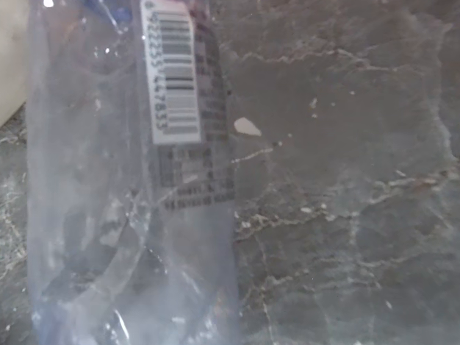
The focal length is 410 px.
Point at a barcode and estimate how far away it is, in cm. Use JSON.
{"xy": [167, 22], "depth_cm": 9.1}
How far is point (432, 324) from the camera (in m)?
0.127
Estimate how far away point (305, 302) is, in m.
0.133
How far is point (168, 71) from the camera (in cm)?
9.0
